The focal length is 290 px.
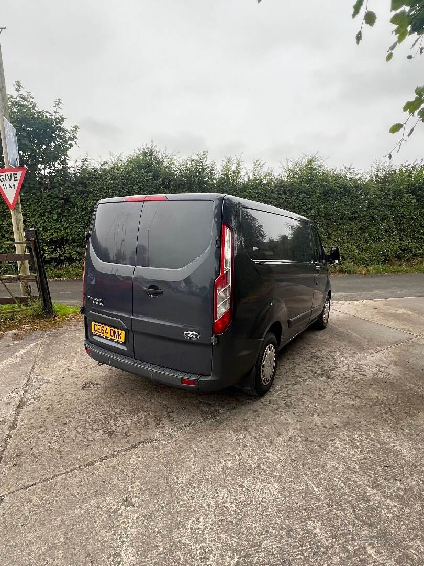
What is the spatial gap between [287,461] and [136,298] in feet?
5.63

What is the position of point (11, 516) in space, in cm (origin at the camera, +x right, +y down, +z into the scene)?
(-115, 134, 169)

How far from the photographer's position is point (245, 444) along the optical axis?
2293mm

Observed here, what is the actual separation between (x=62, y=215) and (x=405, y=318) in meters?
9.77

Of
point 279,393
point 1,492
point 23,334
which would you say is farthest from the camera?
point 23,334

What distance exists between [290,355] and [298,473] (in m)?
2.13

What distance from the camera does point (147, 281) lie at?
97.6 inches

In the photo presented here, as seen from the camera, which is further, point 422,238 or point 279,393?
point 422,238

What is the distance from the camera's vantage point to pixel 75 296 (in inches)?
278

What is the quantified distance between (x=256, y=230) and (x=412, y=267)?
12.5 metres

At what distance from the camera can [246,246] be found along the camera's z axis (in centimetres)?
251

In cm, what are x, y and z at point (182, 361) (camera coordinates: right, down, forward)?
(-24, 65, 241)

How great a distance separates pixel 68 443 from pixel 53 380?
1.18 m

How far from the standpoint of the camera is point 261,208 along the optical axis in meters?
2.94

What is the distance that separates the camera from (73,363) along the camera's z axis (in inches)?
145

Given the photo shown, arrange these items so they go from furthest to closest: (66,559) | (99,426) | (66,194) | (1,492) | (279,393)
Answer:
(66,194) → (279,393) → (99,426) → (1,492) → (66,559)

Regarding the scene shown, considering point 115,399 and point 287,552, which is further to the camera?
point 115,399

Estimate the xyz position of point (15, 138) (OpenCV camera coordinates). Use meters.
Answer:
(-3.46, -2.55, 5.18)

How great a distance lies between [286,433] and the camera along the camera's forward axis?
2.43 meters

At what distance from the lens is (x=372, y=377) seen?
345cm

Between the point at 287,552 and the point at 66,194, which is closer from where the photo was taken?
the point at 287,552

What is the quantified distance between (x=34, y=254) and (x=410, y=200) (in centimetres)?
1353

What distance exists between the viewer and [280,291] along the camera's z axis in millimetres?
3152
